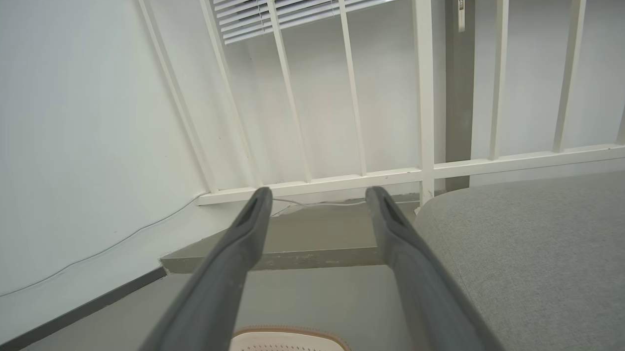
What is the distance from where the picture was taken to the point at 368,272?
756 millimetres

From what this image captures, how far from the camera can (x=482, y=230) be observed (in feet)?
1.18

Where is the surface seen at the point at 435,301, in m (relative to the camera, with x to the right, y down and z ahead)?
(0.031, 0.032, 0.062)

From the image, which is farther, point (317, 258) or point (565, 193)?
point (317, 258)

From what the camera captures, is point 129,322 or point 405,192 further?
point 405,192

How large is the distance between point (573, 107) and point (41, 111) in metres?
1.55

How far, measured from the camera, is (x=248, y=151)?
862 millimetres

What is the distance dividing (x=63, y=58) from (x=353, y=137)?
3.210ft

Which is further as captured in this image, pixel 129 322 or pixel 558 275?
pixel 129 322

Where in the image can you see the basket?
(286, 343)

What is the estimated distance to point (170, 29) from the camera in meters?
0.80

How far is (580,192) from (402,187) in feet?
2.14

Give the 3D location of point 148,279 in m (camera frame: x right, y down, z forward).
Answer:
(-0.627, 0.401, 0.915)

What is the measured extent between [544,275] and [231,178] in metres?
0.97

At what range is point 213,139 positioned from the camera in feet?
3.10

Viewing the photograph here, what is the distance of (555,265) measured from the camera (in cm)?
26.3

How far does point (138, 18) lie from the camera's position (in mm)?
746

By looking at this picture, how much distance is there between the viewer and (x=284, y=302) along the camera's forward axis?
0.71 metres
